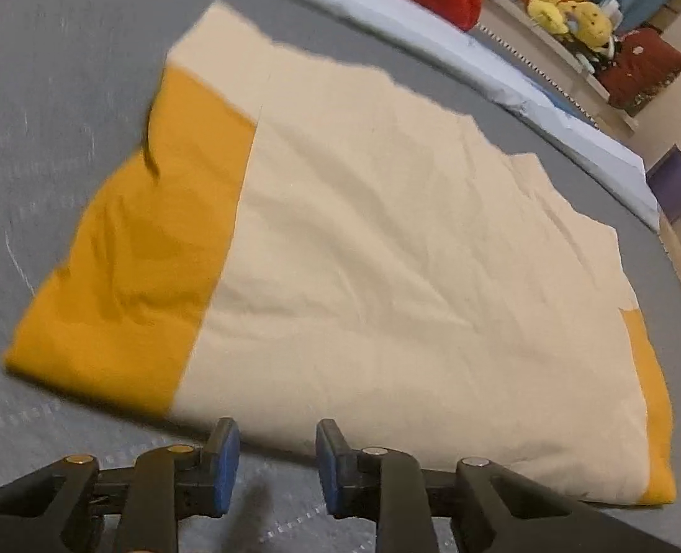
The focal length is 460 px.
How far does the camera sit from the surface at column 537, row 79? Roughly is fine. About 126 cm
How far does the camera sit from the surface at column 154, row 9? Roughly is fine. About 44 cm
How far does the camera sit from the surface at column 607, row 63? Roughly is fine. About 147 cm
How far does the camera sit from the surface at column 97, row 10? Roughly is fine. About 39 cm
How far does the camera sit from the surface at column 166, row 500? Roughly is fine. About 7 cm
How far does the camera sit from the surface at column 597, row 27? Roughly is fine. About 133 cm
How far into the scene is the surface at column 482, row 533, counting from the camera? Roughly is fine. About 7 cm
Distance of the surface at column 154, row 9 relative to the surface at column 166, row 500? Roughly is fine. About 54 cm
